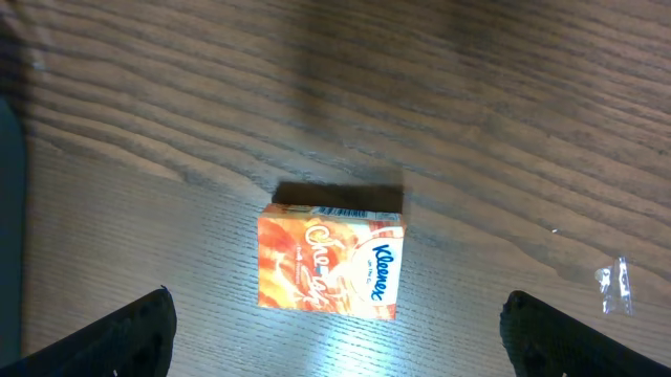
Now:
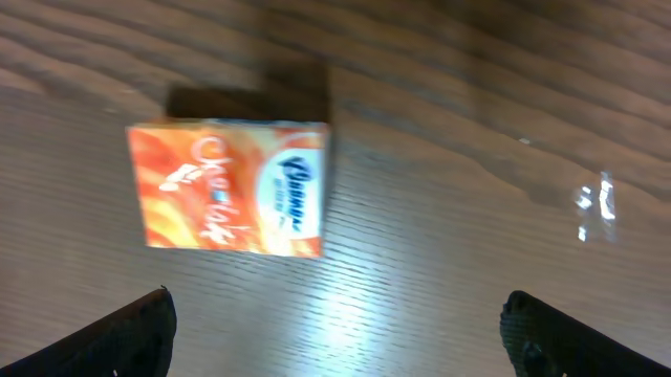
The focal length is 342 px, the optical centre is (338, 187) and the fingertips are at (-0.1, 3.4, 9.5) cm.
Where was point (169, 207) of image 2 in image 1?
[281, 277]
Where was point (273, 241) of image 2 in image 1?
[359, 306]
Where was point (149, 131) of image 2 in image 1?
[273, 220]
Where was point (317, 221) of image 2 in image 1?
[395, 292]
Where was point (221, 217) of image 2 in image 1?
[321, 286]
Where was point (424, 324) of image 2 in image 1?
out of view
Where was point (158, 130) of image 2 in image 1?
[280, 219]
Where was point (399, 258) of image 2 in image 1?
[450, 320]
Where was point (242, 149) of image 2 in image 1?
[343, 236]
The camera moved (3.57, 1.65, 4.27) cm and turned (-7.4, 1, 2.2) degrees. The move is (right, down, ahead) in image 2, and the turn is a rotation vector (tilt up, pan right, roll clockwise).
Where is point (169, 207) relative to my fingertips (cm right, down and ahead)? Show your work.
Match in image 1: (281, 277)
Lens distortion: small
Without the rotation = (281, 277) rotated by (7.4, -1, -2.2) degrees = (279, 233)
Parallax in x = 279 - 169 = 110 px
Pixels from centre = 279 - 338 = -59 px
Depth = (focal length × move right - pixels from centre × move ahead) / parallax = (342 × 3.57 - (-59) × 4.27) / 110 = (1220.94 - (-251.93)) / 110 = 1472.87 / 110 = 13.4 cm
Right of the camera = (x - centre x) × depth / focal length = (169 - 338) × 13.4 / 342 = -6.6 cm
Down from the camera = (y - centre y) × depth / focal length = (207 - 187) × 13.4 / 342 = 0.8 cm
Offset = (right, down, depth) - fingertips = (-6.6, 0.8, 13.4) - (-0.1, 3.4, 9.5) = (-6.5, -2.6, 3.9) cm
Would the fingertips close on that exact spot? no
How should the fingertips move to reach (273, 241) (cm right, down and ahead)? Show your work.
Match in image 1: (359, 306)
Lens distortion: small
Without the rotation = (359, 306) rotated by (7.4, -1, -2.2) degrees = (356, 258)
Parallax in x = 356 - 273 = 83 px
Pixels from centre = 356 - 338 = 18 px
Depth = (focal length × move right - pixels from centre × move ahead) / parallax = (342 × 3.57 - 18 × 4.27) / 83 = (1220.94 - 76.86) / 83 = 1144.08 / 83 = 13.8 cm
Right of the camera = (x - centre x) × depth / focal length = (273 - 338) × 13.8 / 342 = -2.6 cm
Down from the camera = (y - centre y) × depth / focal length = (241 - 187) × 13.8 / 342 = 2.2 cm
Offset = (right, down, depth) - fingertips = (-2.6, 2.2, 13.8) - (-0.1, 3.4, 9.5) = (-2.5, -1.2, 4.3) cm
Would the fingertips close on that exact spot? no
